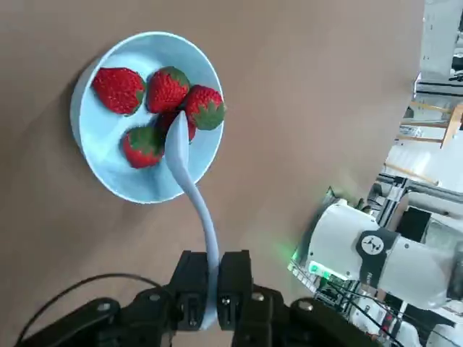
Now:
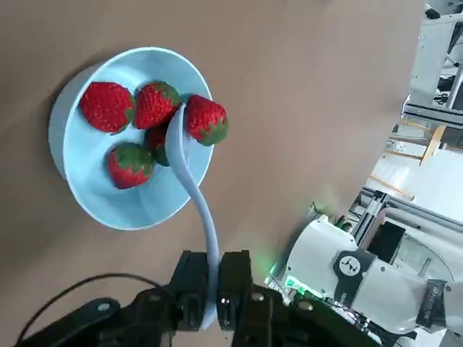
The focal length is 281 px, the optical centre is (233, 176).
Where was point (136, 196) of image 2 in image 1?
[153, 176]
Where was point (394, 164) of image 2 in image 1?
[413, 150]
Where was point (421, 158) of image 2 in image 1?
[441, 141]
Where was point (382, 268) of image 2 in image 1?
[406, 245]
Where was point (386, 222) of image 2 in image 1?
[410, 208]
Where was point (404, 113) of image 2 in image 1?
[416, 92]
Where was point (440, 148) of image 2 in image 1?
[461, 129]
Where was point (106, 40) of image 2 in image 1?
[114, 31]
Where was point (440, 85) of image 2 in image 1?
[455, 65]
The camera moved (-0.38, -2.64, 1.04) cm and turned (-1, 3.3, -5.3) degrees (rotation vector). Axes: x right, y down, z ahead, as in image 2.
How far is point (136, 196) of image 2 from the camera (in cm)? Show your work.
Same point in image 1: (153, 176)
Lens distortion: small
Without the rotation = (153, 176) rotated by (1, -3.3, 5.3) degrees = (136, 163)
Shift in y = 163 - 196 = -33 px
Pixels from centre = 163 - 176 = -13 px
Depth = (focal length · move down - pixels from centre · move ahead) / shift = (281 · (-2.64) - (-13) · 1.04) / (-33) = (-741.84 - (-13.52)) / (-33) = -728.32 / (-33) = 22.1 cm
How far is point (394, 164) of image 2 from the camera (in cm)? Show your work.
Same point in image 1: (413, 150)
Lens distortion: small
Without the rotation = (413, 150) rotated by (1, -3.3, 5.3) degrees = (393, 161)
Shift in y = 161 - 164 = -3 px, too small to triangulate
Estimated depth ≈ 370.2 cm
